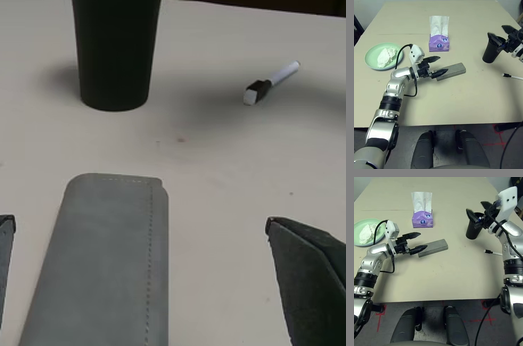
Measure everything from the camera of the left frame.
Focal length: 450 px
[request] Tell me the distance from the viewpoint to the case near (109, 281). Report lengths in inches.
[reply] 7.4in.
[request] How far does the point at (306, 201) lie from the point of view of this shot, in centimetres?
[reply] 29.3cm.
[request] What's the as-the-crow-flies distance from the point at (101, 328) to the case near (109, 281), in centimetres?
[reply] 2.4cm.
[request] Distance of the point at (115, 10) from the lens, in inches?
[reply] 12.7in.
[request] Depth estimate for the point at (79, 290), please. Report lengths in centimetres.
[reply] 18.2cm.
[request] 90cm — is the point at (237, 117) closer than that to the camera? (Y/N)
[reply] Y.
